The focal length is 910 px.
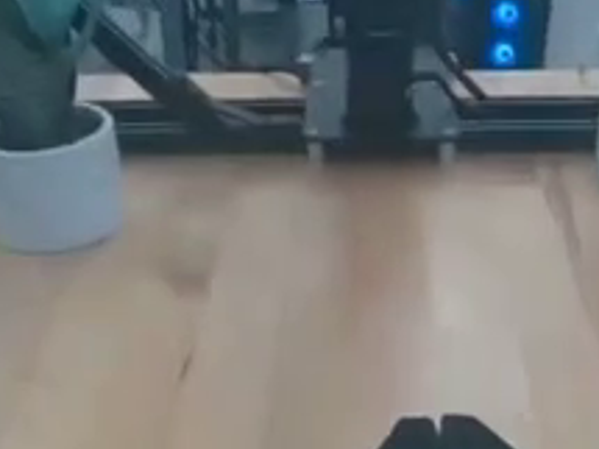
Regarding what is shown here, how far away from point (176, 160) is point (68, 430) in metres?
0.333

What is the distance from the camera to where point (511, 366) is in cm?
50.2

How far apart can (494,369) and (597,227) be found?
0.622ft

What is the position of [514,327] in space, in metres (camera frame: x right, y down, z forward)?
(0.129, 0.062, 0.535)

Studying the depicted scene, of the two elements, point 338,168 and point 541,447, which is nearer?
point 541,447

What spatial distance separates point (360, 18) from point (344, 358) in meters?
0.305

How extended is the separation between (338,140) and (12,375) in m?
0.336

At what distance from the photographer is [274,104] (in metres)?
0.807

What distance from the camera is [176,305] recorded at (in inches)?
22.46

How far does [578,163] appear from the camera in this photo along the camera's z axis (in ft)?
2.402

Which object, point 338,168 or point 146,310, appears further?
point 338,168

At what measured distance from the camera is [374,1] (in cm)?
70.0

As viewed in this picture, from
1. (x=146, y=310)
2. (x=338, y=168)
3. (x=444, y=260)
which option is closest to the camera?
(x=146, y=310)

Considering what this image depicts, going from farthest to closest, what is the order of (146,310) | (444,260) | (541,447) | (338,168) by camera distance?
(338,168), (444,260), (146,310), (541,447)

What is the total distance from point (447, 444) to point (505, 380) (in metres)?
0.409

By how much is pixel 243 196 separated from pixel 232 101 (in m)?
0.143

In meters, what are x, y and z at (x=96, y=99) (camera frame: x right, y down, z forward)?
(-0.178, -0.108, 0.827)

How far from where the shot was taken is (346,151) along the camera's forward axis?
0.754 meters

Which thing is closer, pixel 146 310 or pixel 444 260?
pixel 146 310

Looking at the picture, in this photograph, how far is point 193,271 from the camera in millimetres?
604

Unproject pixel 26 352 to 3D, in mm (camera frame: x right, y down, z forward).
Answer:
(-159, 75, 532)

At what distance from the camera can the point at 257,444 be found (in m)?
0.454

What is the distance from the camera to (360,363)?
1.673 feet
